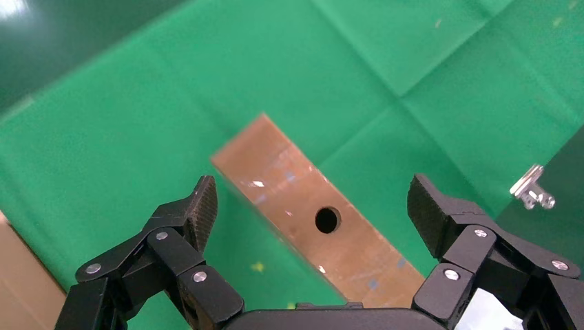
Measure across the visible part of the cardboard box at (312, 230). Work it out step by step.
True size ≈ 5.1 cm
Endpoints: (294, 248), (345, 198)
Size in pixels = sqrt((345 - 294)^2 + (248 - 198)^2) = 71 px
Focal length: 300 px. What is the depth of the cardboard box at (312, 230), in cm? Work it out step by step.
Depth = focal length * true size / size in pixels = 300 * 5.1 / 71 = 21.5 cm
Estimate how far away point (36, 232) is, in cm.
37.9
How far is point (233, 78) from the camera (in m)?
0.46
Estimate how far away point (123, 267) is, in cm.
9.6
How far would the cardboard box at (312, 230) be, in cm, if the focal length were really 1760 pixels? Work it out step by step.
Depth = focal length * true size / size in pixels = 1760 * 5.1 / 71 = 126.4 cm
